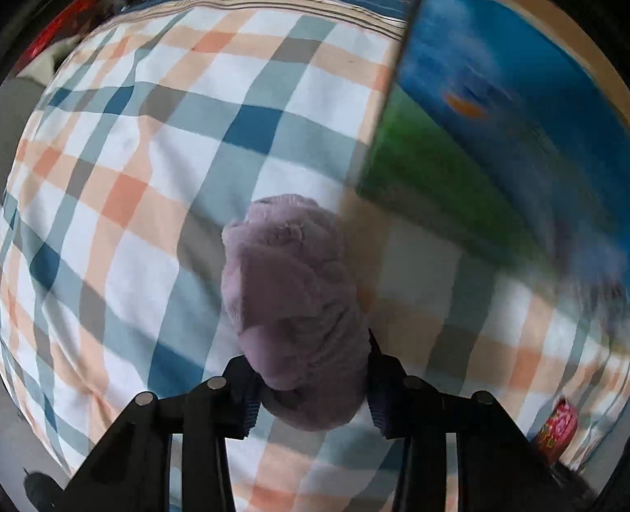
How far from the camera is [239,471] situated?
0.383 ft

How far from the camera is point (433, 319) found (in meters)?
0.13

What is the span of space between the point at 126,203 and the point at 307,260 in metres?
0.13

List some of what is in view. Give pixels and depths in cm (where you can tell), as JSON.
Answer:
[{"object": "plaid bedspread", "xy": [147, 154], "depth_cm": 12.9}, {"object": "red pack", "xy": [556, 431]}, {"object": "fuzzy mauve rolled cloth", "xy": [294, 302], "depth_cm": 7.9}, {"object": "printed box", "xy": [494, 126]}]

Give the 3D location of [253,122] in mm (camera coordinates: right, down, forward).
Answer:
(-36, -79, 130)

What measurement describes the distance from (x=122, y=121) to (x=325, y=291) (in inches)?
7.77

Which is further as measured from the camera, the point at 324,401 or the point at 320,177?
the point at 320,177

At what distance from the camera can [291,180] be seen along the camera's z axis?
129mm

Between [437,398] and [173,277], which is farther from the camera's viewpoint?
[173,277]

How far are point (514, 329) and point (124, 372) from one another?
0.27 metres

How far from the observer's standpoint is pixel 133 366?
0.12 meters

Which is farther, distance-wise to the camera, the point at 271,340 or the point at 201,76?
the point at 201,76

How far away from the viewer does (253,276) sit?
0.08m

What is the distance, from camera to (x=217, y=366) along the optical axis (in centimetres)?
12.1

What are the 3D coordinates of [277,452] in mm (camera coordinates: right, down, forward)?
(-23, 121, 119)

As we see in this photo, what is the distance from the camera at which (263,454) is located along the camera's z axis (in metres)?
0.12

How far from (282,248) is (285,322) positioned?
0.081 feet

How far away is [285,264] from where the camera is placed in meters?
0.08
